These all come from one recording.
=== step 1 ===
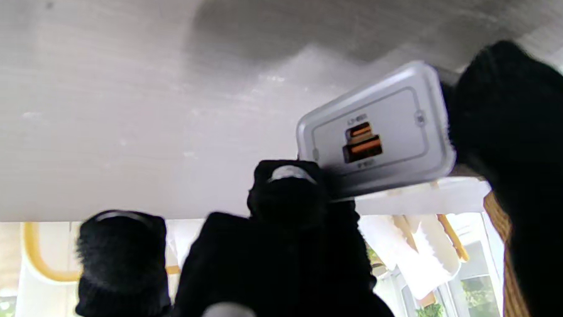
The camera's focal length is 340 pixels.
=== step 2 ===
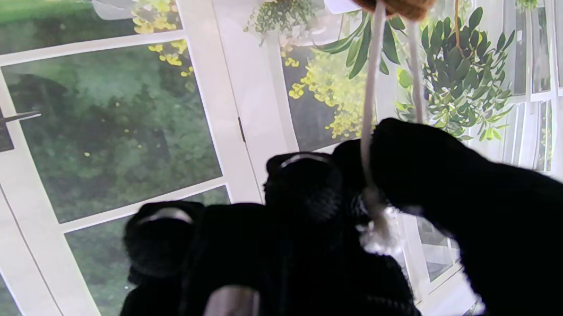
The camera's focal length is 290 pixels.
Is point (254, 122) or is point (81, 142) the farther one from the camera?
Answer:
point (254, 122)
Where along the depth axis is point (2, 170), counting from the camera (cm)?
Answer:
34.4
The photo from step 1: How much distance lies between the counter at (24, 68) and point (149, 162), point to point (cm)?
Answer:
10.8
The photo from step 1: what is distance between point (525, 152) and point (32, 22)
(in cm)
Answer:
12.6
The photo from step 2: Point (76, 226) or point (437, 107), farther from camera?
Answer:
point (437, 107)
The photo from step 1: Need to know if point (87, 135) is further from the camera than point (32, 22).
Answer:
yes
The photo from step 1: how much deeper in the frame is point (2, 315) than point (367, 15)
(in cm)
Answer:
19.5
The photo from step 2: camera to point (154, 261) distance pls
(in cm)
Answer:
7.9
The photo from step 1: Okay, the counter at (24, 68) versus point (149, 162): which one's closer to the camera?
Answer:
counter at (24, 68)
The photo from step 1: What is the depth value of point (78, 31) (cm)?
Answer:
9.9
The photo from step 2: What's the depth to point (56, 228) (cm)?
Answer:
37.2
